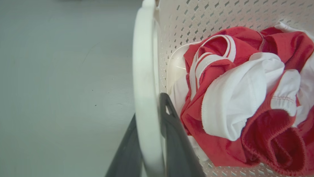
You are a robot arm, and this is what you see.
1. Which one is closer up, the surface at (242, 160) or the surface at (78, 38)?
the surface at (242, 160)
2. Which one is closer up, the surface at (289, 155) or the surface at (31, 149)?
the surface at (289, 155)
3. Which one is closer up, the surface at (106, 132) or the surface at (246, 57)?
the surface at (246, 57)
4. Tell me how far into the scene the surface at (59, 1) sits, measured from the camera.
about 25.9 cm
5. Quick check: how far is the surface at (31, 149) from the surface at (78, 38)?
about 21.4 cm
